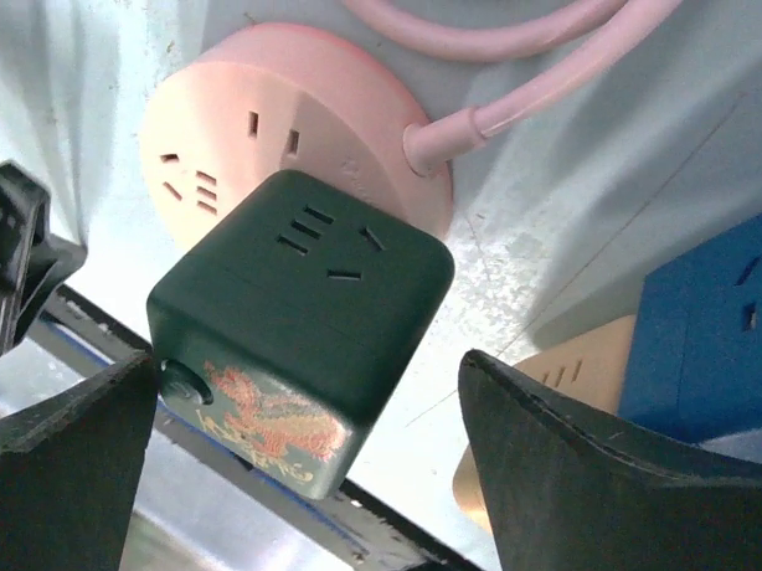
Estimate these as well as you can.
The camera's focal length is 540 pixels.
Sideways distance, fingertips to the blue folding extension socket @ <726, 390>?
0.075 m to the right, roughly.
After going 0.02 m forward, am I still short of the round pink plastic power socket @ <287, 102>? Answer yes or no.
Yes
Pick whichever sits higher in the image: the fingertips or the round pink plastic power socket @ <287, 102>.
In the image, the round pink plastic power socket @ <287, 102> appears higher than the fingertips.
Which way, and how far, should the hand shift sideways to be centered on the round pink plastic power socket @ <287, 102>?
Roughly 0.005 m to the left.
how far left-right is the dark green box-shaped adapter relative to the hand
It's 0.003 m to the left.
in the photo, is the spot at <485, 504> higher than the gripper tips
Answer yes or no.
No.
